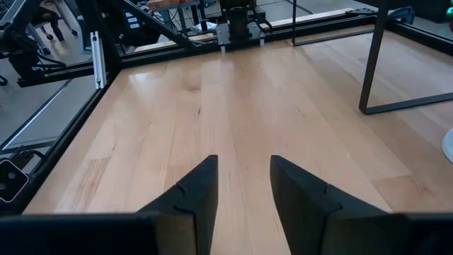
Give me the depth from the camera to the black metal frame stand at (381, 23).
Roughly 10.4 inches.
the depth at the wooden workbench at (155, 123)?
Roughly 16.0 inches.
